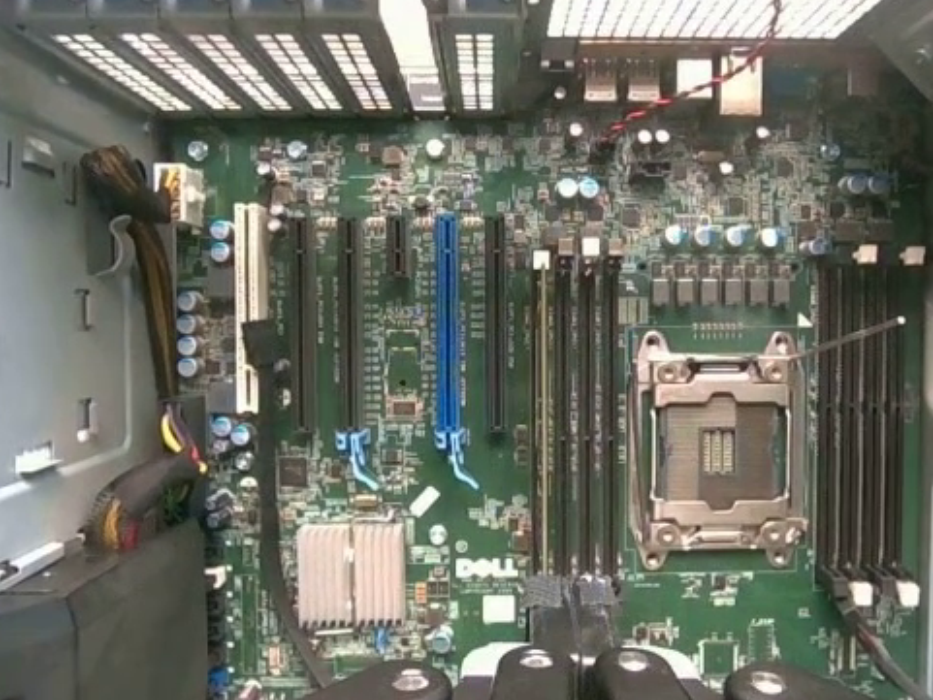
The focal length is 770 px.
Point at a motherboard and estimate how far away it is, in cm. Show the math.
Location: (588, 350)
Opposite edges: (185, 390), (918, 383)
Apparent size = sqrt((918 - 185)^2 + (390 - 383)^2) = 733 px
Actual size: about 32.1 cm
Depth = focal length * actual size / apparent size = 770 * 32.1 / 733 = 33.7 cm
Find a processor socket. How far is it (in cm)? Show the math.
Location: (718, 429)
Opposite edges: (717, 355), (717, 549)
Apparent size = 549 - 355 = 194 px
Actual size: about 8.4 cm
Depth = focal length * actual size / apparent size = 770 * 8.4 / 194 = 33.3 cm
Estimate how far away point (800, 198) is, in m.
0.33
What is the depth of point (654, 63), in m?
0.31
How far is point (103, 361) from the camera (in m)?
0.28
